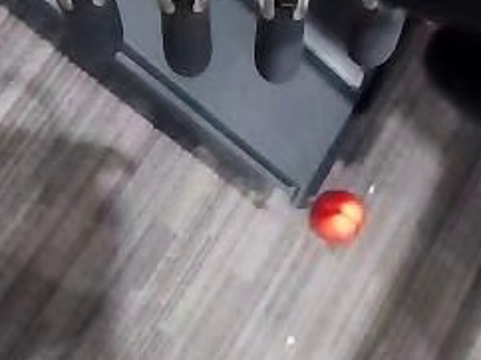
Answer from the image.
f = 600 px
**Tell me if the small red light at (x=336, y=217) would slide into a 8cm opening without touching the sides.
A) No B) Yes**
B

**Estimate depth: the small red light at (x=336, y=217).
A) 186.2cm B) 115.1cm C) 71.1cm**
C

